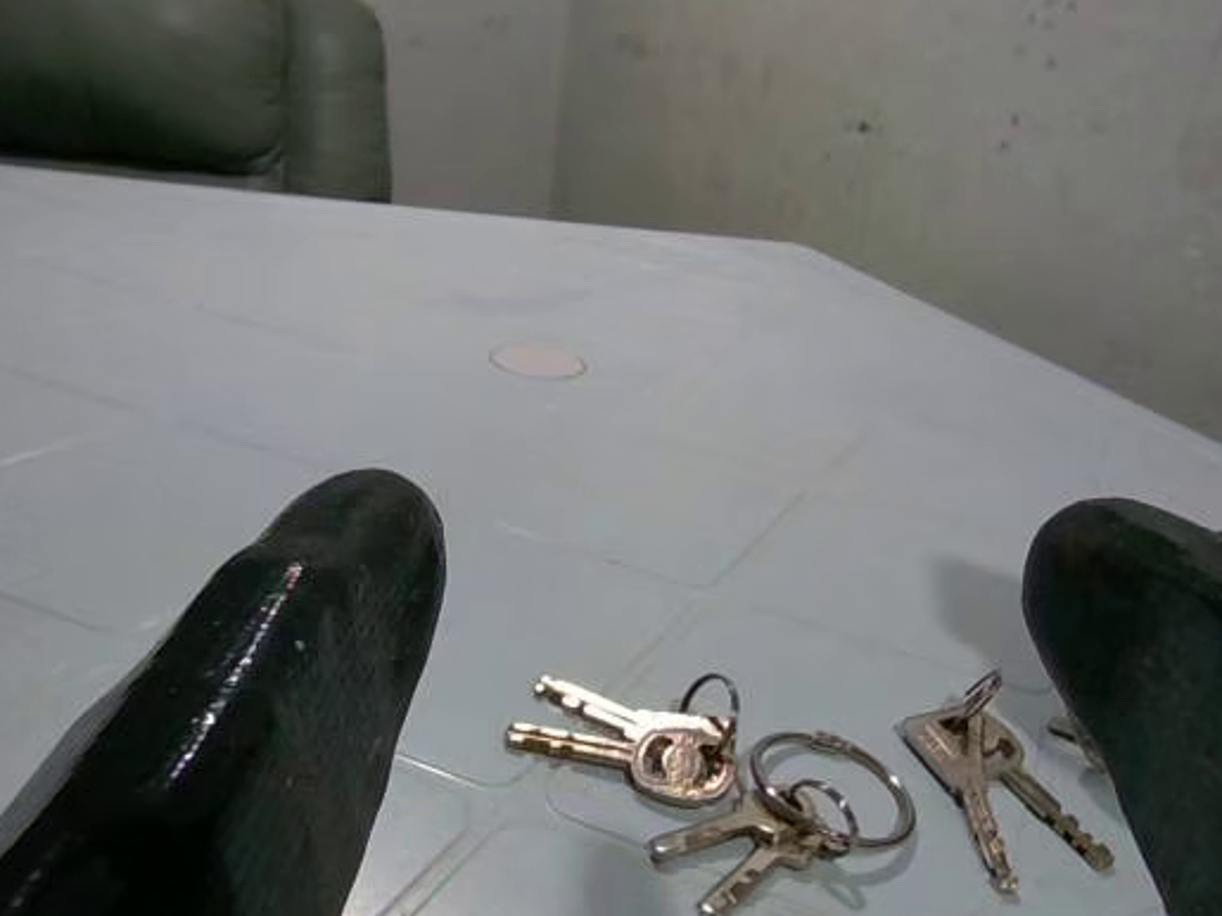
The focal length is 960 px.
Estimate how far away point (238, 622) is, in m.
0.068
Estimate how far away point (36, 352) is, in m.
0.401
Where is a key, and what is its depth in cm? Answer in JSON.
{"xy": [1004, 753], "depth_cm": 25.5}
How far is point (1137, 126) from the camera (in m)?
0.770
